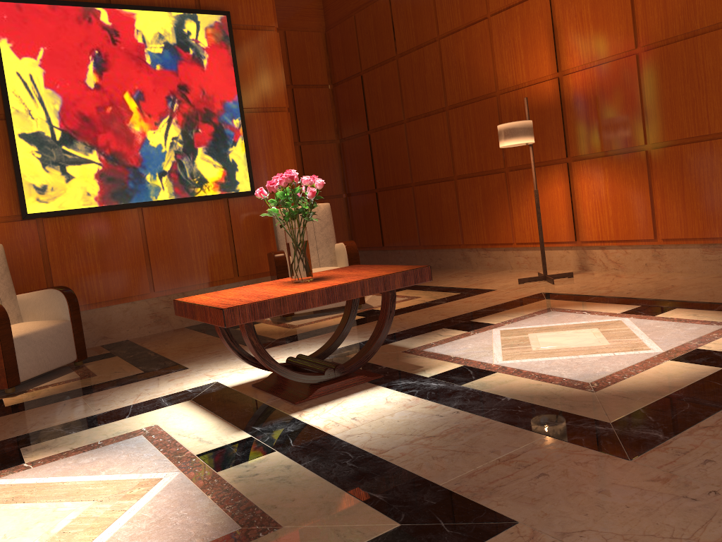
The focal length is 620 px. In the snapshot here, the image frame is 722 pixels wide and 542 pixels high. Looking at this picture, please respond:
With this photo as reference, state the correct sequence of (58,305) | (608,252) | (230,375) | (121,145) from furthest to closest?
(608,252) > (121,145) > (58,305) > (230,375)

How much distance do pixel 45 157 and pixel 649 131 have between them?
4.94 m

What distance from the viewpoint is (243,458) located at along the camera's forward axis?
239cm

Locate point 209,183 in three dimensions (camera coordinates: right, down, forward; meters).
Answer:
(-1.40, -0.58, 5.77)

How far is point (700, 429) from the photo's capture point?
2114 millimetres

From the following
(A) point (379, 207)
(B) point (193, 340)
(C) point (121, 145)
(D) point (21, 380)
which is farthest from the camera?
(A) point (379, 207)

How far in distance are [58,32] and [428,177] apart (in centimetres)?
425

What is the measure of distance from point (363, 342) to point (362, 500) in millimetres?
2207

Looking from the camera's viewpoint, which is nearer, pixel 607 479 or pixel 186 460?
pixel 607 479

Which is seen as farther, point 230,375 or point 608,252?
point 608,252

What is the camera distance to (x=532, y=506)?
1754 millimetres

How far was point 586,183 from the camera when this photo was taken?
5777 mm

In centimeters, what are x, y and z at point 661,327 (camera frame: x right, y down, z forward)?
(169, 46, 351)

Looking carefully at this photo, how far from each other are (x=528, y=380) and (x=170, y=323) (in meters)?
3.73

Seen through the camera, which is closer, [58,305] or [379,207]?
[58,305]

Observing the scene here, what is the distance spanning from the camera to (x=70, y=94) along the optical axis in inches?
202

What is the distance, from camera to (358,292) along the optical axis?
3.06 meters

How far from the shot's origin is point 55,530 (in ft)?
6.52

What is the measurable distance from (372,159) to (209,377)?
5375mm

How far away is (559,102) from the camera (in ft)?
19.3

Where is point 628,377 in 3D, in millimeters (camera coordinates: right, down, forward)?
(1175, 576, 2743)

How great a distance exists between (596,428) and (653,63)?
12.7 feet

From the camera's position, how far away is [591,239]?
19.1 feet
